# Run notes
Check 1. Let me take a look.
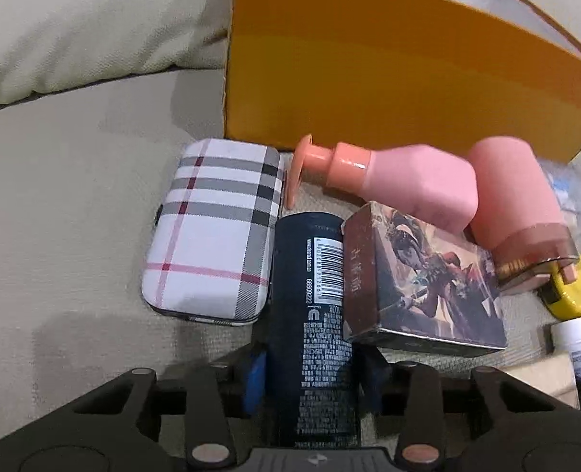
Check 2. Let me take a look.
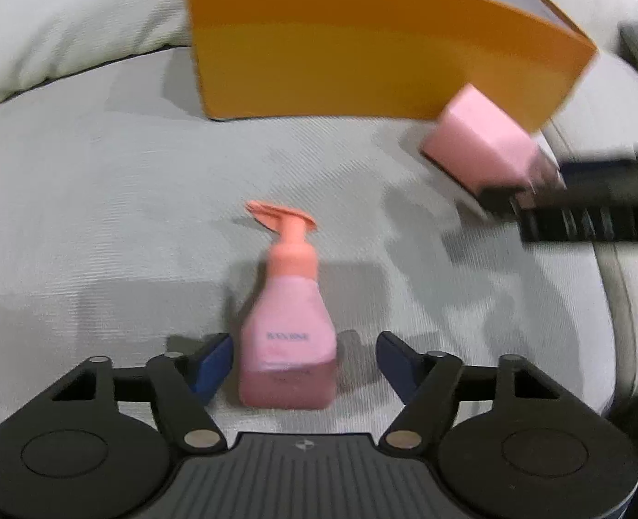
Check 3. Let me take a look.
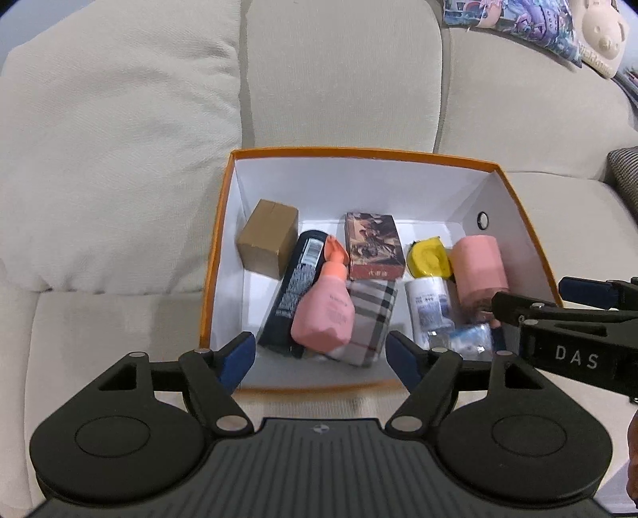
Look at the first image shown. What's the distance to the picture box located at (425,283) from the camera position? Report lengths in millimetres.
140
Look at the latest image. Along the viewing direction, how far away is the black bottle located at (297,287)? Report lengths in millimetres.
286
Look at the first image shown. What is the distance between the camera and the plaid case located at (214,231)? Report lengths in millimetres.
169
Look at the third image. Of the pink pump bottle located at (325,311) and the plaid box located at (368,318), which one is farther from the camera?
plaid box
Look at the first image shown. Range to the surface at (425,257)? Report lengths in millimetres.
147
